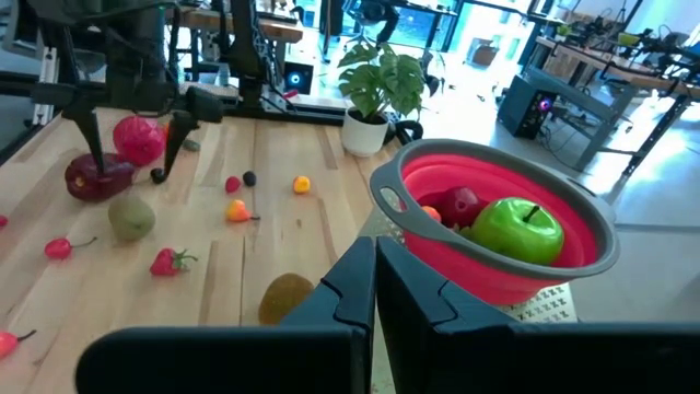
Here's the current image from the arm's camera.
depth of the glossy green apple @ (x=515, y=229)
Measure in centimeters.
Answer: 29.2 cm
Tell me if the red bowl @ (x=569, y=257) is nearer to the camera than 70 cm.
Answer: yep
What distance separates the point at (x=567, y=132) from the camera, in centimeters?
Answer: 347.4 cm
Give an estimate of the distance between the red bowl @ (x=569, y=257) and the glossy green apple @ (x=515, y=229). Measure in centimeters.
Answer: 6.7 cm
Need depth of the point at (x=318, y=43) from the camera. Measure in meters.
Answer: 4.498 m
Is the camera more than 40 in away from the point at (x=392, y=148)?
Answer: nope
